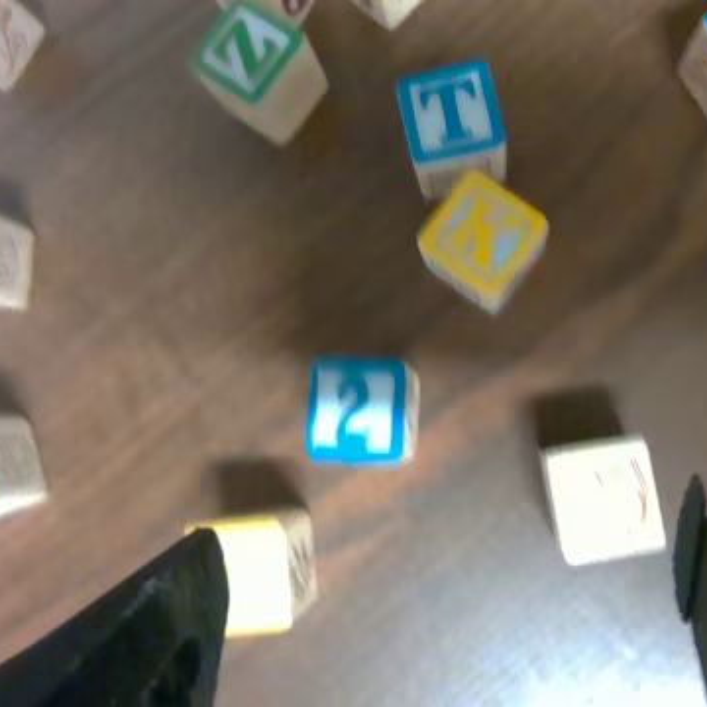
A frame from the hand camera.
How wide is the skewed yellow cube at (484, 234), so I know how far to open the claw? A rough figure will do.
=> 0.03 m
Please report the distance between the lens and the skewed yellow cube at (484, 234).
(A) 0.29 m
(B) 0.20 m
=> B
